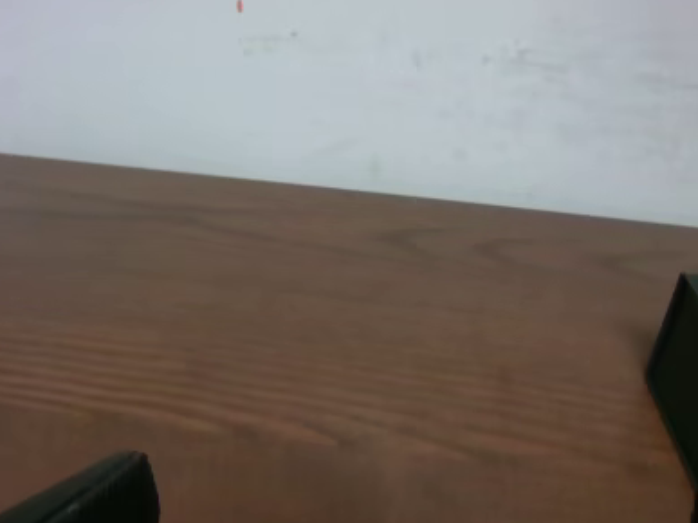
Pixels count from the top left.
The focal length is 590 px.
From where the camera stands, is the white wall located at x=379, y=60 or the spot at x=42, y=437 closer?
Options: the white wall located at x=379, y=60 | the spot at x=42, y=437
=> the spot at x=42, y=437
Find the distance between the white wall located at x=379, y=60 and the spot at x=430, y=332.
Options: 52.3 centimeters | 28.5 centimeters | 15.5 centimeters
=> 28.5 centimeters
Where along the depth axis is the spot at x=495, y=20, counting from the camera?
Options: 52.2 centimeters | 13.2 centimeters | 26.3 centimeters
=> 52.2 centimeters
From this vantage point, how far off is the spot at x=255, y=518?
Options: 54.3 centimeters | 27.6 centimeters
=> 27.6 centimeters
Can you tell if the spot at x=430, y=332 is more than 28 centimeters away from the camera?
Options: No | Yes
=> Yes
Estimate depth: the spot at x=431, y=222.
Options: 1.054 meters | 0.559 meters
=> 0.559 meters
